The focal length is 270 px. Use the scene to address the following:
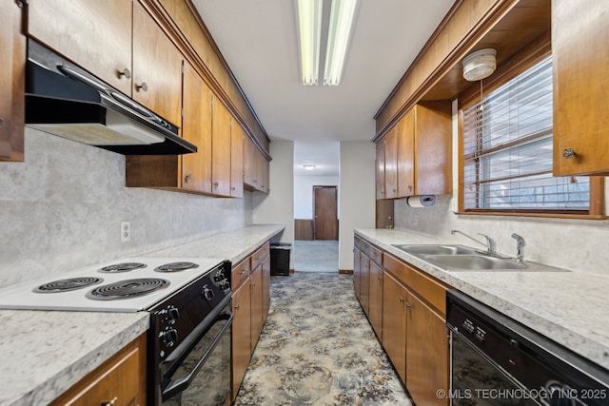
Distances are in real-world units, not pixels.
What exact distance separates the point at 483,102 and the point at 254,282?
2223 millimetres

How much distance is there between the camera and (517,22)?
135 cm

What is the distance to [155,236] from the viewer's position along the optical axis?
186cm

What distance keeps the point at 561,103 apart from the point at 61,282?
1912 mm

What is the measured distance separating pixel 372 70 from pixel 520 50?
1094 mm

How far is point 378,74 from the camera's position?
98.4 inches

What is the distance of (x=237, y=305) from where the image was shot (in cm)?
166

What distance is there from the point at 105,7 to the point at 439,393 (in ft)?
7.17

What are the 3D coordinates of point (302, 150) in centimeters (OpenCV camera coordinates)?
(-5, -113, 582)

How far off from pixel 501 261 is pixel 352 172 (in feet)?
11.5

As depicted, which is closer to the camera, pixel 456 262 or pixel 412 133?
pixel 456 262

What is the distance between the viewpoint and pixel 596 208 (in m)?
1.18

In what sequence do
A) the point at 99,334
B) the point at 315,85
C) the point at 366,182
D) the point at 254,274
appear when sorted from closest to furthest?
the point at 99,334 → the point at 254,274 → the point at 315,85 → the point at 366,182

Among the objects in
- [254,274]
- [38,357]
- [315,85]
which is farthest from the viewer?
[315,85]

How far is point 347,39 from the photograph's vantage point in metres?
1.88

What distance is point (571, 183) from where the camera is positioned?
133cm

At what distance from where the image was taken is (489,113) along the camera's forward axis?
6.42 feet

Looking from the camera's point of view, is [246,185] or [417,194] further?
[246,185]

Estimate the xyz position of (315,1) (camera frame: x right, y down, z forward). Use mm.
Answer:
(63, -1161, 1557)

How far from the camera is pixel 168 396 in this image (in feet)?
2.75

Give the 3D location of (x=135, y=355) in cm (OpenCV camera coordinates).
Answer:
(-46, 42, 74)

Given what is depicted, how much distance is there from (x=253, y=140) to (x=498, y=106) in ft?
8.82

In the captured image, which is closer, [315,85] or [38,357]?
[38,357]
